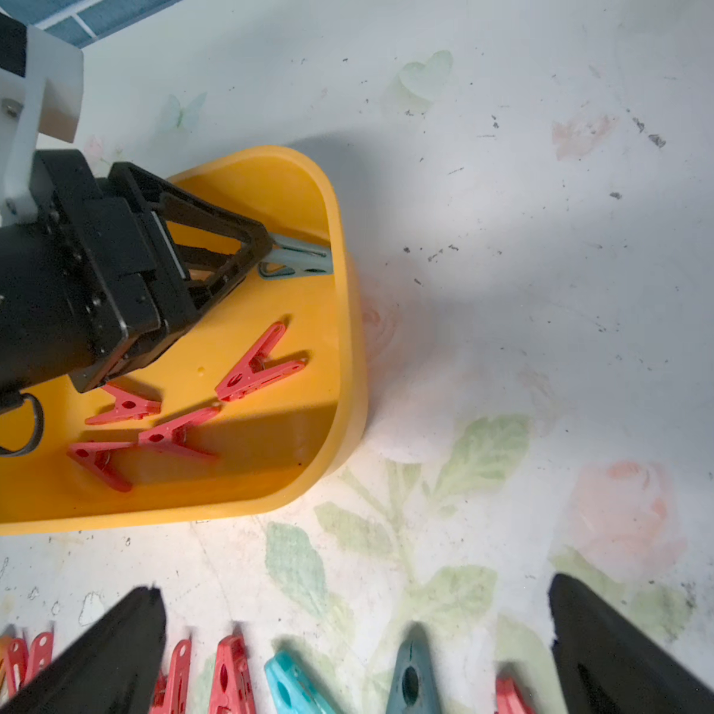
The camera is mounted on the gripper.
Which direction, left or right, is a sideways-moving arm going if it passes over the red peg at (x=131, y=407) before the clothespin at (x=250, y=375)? Right
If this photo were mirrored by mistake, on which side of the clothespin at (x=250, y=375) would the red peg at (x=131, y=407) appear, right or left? Right
